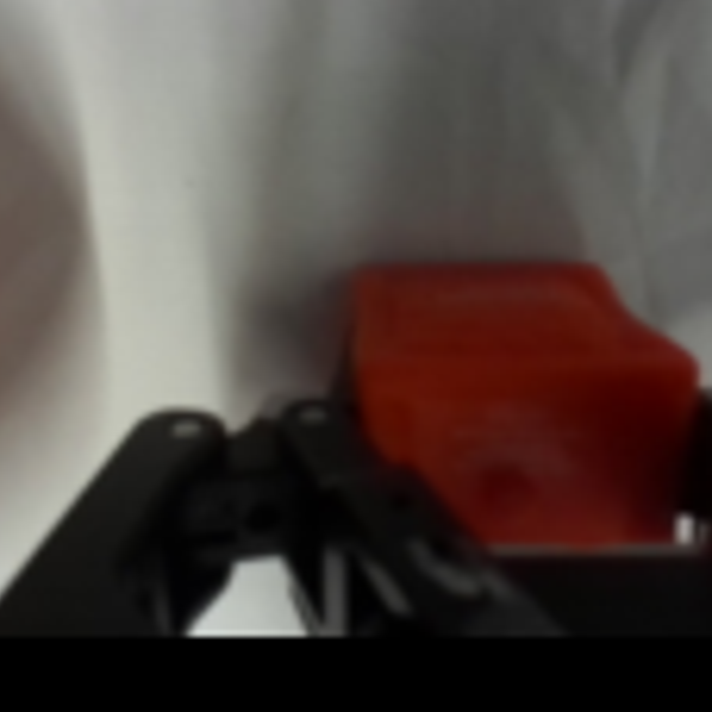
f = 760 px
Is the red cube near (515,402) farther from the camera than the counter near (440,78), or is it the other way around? The counter.
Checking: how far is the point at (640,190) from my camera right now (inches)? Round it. 6 in.
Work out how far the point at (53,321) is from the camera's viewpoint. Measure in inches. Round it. 7 in.
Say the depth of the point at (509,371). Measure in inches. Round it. 5 in.
